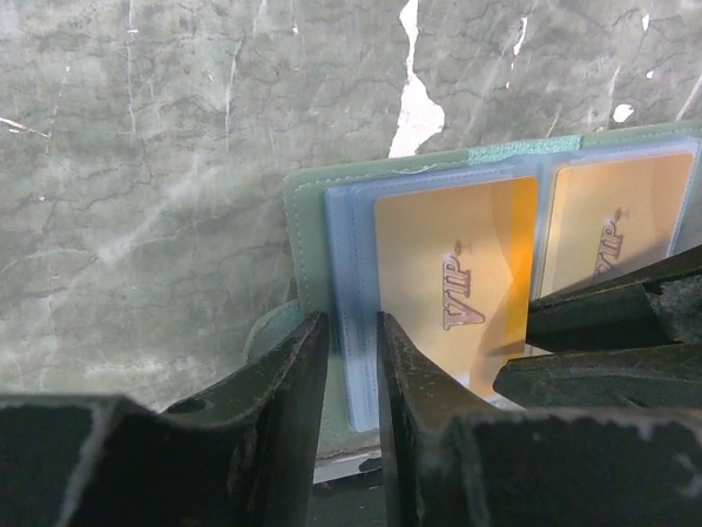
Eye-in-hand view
**Question:** Please say if the gold card at <453, 244> is on the left or right of the tool.
**Answer:** right

**Question:** How far must the jaws travel forward to reach the level of the gold card at <453, 244> in mm? Number only.
**Answer:** 22

